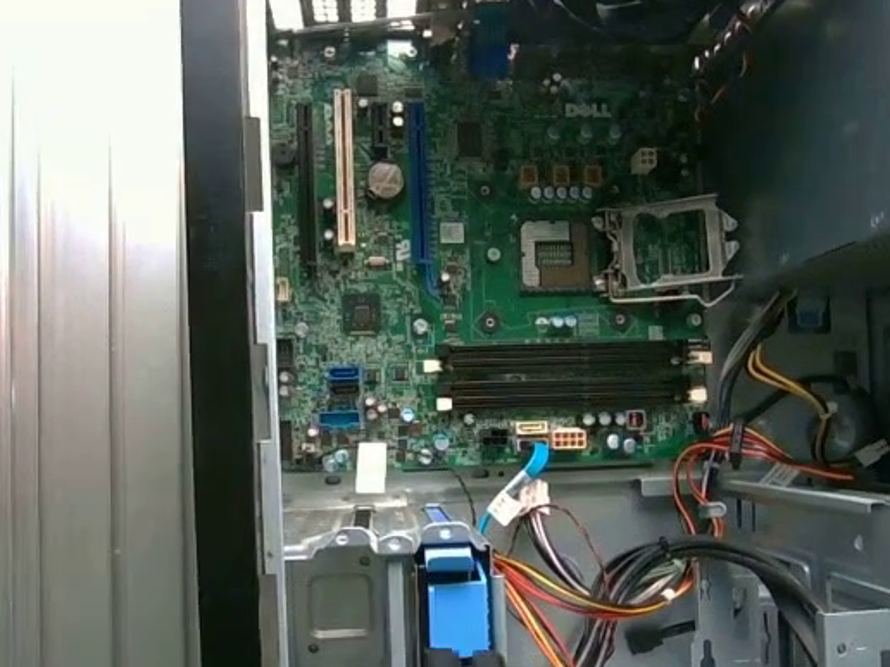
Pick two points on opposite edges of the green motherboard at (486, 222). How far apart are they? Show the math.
Real size ≈ 21.8 cm
Edges: (484, 81), (491, 462)
Size in the image = √((491 - 484)² + (462 - 81)²) = 381 px
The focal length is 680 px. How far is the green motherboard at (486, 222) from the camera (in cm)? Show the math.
Distance = focal length × real size / size in the image = 680 × 21.8 / 381 = 38.9 cm
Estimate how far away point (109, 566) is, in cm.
39.0
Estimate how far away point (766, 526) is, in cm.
34.1
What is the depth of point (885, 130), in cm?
26.1
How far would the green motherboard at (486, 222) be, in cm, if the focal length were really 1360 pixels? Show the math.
Distance = focal length × real size / size in the image = 1360 × 21.8 / 381 = 77.8 cm
